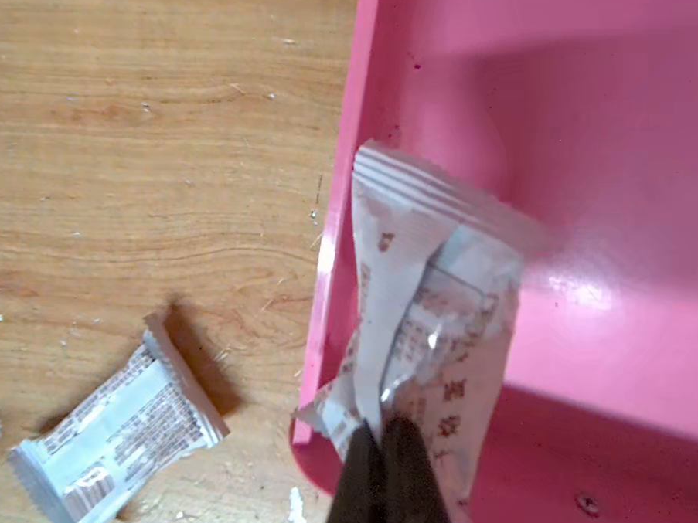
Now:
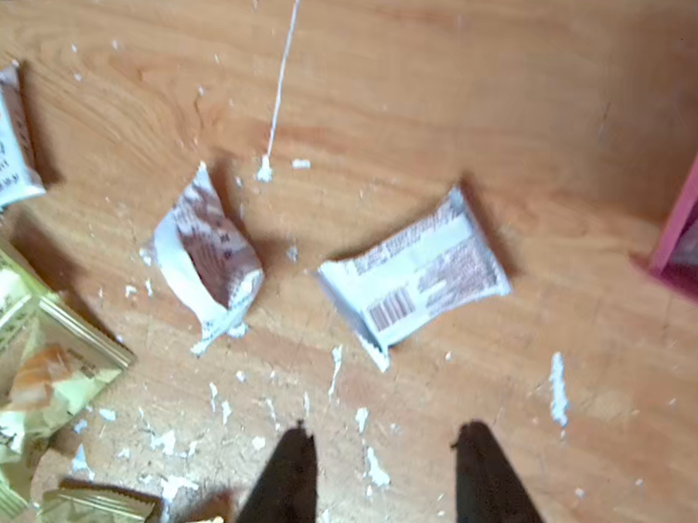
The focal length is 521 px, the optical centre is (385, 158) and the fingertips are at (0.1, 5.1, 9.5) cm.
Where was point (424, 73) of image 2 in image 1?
[115, 183]
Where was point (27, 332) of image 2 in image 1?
out of view
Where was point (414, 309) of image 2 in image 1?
[114, 487]
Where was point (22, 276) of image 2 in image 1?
out of view
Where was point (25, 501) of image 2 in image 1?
out of view
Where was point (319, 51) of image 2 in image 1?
out of view
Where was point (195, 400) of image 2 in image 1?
out of view
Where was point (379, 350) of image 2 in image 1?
out of view
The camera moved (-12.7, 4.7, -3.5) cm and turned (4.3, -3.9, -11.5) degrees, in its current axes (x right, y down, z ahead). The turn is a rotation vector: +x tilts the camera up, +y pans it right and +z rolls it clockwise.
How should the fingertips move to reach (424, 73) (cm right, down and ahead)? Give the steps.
Match in image 1: (115, 183)
Lens distortion: small
Corrected for the turn = (115, 183) rotated by (-4.3, 3.9, 11.5) degrees = (154, 171)
Parallax in x = 154 - 424 = -270 px
Pixels from centre = 154 - 385 = -231 px
Depth = (focal length × move right - pixels from centre × move ahead) / parallax = (521 × (-12.7) - (-231) × (-3.5)) / (-270) = (-6616.7 - 808.5) / (-270) = -7425.2 / (-270) = 27.5 cm
Right of the camera ≈ 2.1 cm
Down from the camera ≈ -4.2 cm
Offset = (right, down, depth) - fingertips = (2.1, -4.2, 27.5) - (0.1, 5.1, 9.5) = (2.0, -9.3, 18.0) cm
Would closing now pinch that exact spot? no
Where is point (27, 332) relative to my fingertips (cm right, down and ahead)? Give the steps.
Match in image 1: out of view, so can't triangulate
Depth ≈ 26.1 cm
Right of the camera ≈ -18.0 cm
Down from the camera ≈ 8.2 cm
Offset = (right, down, depth) - fingertips = (-18.0, 8.2, 26.1) - (0.1, 5.1, 9.5) = (-18.1, 3.1, 16.6) cm
Would closing now pinch that exact spot? no
